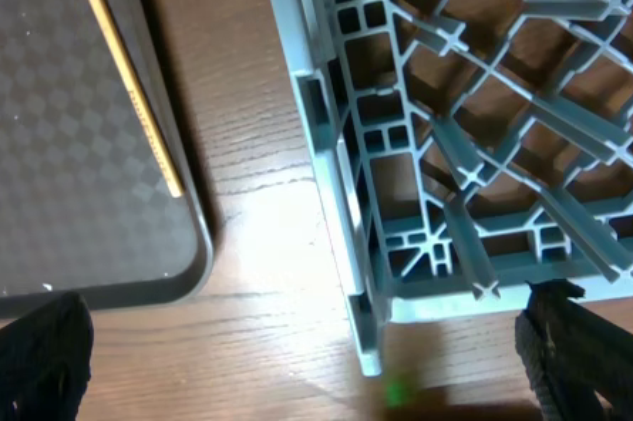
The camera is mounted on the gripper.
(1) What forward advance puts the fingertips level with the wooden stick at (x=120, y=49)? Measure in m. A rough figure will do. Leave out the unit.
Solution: 0.21
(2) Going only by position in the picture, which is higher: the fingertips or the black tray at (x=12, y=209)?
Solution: the black tray at (x=12, y=209)
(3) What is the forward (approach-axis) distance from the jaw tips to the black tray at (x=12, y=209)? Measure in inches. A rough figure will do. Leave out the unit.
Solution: 8
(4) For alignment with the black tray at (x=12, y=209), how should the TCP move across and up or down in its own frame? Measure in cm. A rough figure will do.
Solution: left 20, down 9
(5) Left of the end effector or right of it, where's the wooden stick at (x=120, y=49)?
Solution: left
